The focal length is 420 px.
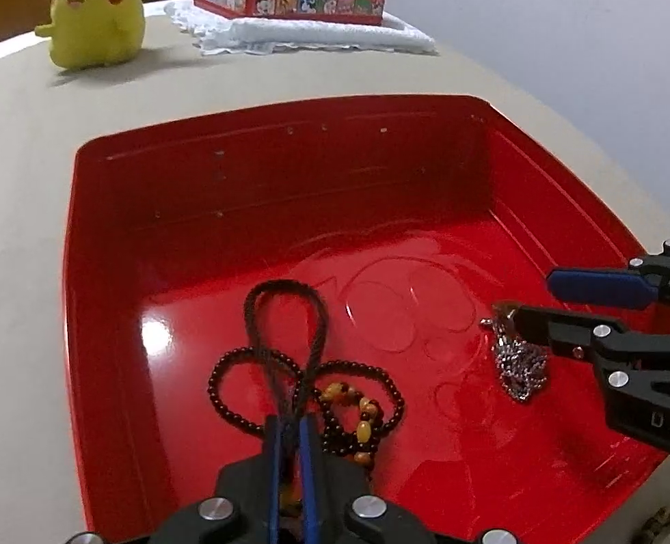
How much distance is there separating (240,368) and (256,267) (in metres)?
0.062

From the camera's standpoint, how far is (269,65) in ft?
1.443

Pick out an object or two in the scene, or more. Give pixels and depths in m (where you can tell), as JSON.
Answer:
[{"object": "yellow plush toy", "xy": [93, 14], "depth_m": 0.359}, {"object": "silver chain", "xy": [521, 361]}, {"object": "white cloth", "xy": [277, 34], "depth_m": 0.474}, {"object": "black cord necklace", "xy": [284, 324]}, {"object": "red tray", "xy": [110, 290]}]

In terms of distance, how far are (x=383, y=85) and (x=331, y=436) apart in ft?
1.298

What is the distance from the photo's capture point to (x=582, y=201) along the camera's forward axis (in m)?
0.207

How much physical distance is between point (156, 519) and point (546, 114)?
0.594 m

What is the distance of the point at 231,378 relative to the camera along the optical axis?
0.174 m

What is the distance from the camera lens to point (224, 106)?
1.154 ft

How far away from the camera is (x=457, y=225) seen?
0.878 feet

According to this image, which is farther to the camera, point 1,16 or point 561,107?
point 1,16

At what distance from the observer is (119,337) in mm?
166

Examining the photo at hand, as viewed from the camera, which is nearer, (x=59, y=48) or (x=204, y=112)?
(x=204, y=112)

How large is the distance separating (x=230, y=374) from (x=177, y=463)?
0.046 meters

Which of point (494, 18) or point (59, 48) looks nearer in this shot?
point (59, 48)

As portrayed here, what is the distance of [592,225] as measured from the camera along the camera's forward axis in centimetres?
20.4

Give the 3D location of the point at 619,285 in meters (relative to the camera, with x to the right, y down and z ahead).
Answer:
(0.129, 0.002, 0.158)

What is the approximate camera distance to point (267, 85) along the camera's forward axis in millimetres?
395

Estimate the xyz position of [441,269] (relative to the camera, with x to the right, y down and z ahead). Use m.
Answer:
(0.061, -0.002, 0.237)
